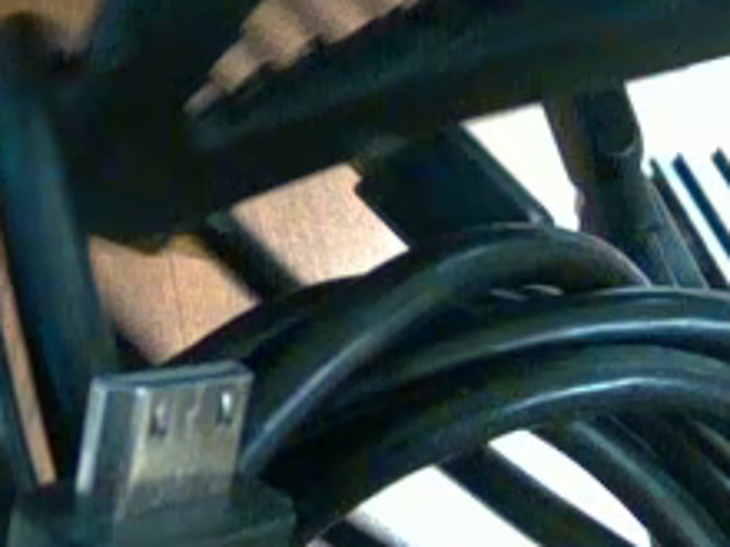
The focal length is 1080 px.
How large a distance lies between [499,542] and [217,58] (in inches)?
15.64

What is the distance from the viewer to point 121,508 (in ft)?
0.214

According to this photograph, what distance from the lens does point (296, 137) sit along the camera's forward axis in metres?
0.103

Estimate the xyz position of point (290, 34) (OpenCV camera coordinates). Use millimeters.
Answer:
(-7, -21, 99)

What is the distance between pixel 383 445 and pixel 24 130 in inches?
1.66

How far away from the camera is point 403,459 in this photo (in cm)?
10.0

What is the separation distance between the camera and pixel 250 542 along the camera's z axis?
67 mm

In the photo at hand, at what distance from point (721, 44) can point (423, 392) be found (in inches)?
1.65

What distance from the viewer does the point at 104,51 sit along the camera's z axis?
0.092 meters

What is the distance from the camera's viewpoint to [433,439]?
99 mm

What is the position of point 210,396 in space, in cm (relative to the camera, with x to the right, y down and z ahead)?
(-1.0, 0.8, 6.9)

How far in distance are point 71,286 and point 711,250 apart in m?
0.509

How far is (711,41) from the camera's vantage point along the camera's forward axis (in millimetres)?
108

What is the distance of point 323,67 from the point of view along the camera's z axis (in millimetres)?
101

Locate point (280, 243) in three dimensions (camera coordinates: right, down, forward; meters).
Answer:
(-0.045, -0.015, 0.562)

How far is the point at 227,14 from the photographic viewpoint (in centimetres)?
9.2
